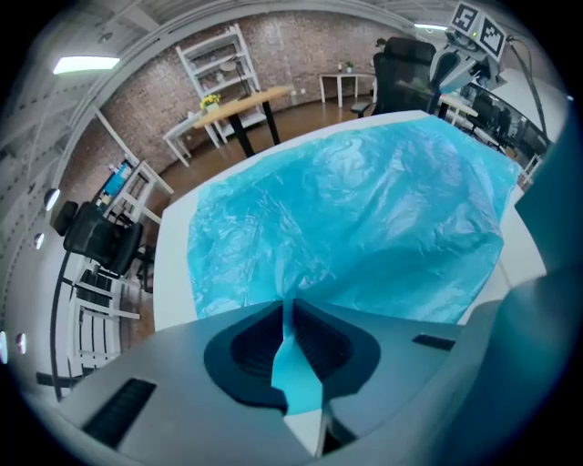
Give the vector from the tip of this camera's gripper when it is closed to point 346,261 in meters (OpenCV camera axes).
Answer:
(0.045, -0.024, 0.007)

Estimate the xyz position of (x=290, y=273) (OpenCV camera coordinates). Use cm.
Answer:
(0.2, 4.0, 12.0)

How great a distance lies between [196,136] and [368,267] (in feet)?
12.61

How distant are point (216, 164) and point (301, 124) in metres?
1.60

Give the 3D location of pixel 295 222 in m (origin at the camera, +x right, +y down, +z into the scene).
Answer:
(0.008, -0.007, 0.140)

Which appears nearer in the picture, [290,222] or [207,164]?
[290,222]

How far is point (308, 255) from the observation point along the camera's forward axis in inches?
4.91

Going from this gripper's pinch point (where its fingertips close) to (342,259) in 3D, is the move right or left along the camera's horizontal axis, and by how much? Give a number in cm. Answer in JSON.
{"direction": "right", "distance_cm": 4.2}

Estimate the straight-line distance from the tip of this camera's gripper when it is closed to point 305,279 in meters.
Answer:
0.01

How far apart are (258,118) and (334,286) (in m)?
3.24

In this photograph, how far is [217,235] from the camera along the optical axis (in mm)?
148

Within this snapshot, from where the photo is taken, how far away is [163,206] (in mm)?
1767

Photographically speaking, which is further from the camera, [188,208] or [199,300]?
[188,208]

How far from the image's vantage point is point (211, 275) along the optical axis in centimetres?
12.9

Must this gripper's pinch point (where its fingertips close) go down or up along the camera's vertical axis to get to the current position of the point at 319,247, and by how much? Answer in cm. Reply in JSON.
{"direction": "up", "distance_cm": 3.6}

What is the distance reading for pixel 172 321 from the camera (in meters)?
0.11

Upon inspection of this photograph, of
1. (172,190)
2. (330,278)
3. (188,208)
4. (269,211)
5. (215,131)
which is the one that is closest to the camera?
(330,278)

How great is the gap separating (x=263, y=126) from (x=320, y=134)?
292.4cm

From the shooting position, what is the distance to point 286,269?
122 mm

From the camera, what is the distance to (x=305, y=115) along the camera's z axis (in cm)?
230.3

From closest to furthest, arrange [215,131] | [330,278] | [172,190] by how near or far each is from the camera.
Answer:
[330,278] < [172,190] < [215,131]

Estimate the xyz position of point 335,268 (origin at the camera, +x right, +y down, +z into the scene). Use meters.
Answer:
(0.042, 0.035, 0.116)

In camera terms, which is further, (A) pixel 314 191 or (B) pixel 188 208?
(B) pixel 188 208

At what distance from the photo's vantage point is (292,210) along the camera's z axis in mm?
146

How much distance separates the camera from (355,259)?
116 millimetres

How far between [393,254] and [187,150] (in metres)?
3.75

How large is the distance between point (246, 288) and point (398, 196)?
19.1 centimetres
